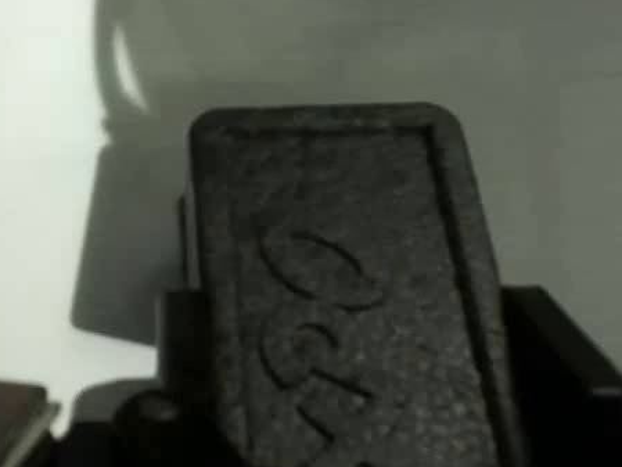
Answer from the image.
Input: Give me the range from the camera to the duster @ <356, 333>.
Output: Its depth is about 15.7 cm.
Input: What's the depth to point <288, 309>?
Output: Its depth is about 15.7 cm.
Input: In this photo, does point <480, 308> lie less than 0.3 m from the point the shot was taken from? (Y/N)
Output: Y
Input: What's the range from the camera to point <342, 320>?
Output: Maybe 15.8 cm.
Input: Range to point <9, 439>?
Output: Somewhere near 11.0 cm.
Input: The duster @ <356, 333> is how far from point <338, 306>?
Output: Estimated: 0.5 cm.
